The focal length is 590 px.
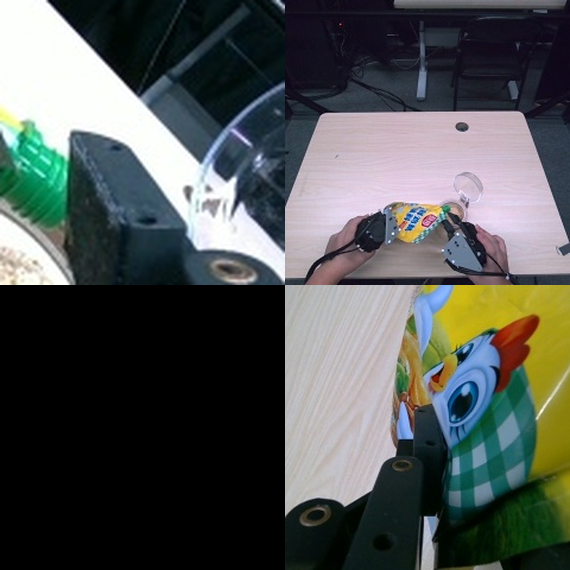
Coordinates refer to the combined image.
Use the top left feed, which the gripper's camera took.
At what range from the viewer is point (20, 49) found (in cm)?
46.4

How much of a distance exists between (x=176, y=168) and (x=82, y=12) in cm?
164.9

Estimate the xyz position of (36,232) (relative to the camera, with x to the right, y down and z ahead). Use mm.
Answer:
(-29, 25, 162)

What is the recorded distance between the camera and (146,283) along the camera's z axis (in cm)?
8.1

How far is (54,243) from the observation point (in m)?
0.165

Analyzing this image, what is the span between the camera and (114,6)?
6.803 feet

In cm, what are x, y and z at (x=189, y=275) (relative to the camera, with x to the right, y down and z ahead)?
(0.5, 1.6, 7.4)

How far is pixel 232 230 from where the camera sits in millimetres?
172

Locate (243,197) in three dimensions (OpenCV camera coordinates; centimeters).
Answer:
(2.6, 1.5, 17.3)

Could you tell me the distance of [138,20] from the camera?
2078 millimetres

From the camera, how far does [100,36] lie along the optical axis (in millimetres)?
2120

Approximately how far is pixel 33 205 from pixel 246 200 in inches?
2.28

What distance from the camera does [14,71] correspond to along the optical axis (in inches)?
16.86

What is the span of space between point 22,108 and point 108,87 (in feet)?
0.570

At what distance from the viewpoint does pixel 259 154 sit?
17.2cm

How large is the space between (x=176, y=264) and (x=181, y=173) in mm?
471
